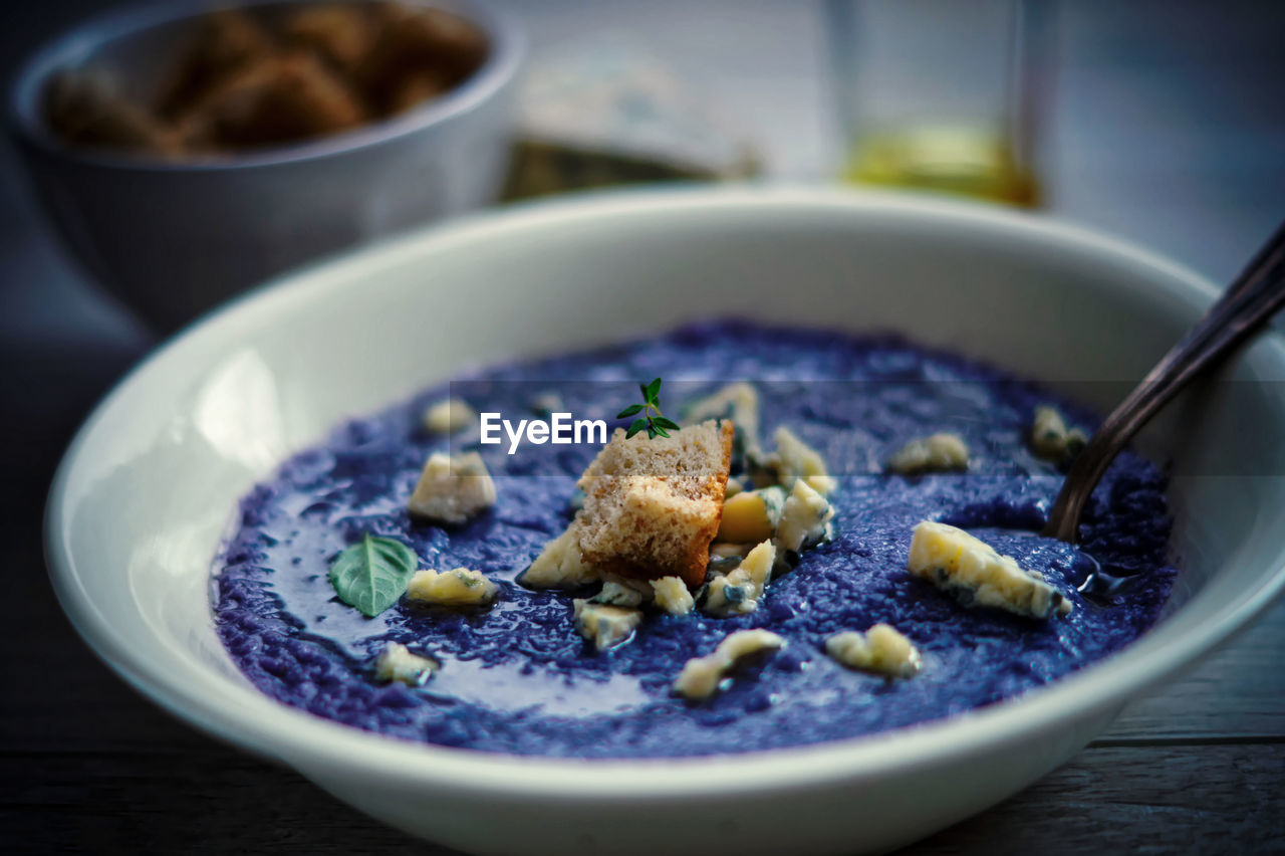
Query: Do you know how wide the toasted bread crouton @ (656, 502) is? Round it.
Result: 0.02 m.
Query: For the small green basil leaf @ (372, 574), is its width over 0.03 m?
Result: No.
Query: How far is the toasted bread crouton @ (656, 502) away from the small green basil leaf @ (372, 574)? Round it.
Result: 0.05 m.
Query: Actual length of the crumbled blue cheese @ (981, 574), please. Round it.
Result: 0.03 m.
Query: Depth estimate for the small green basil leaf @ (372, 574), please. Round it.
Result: 0.30 m.
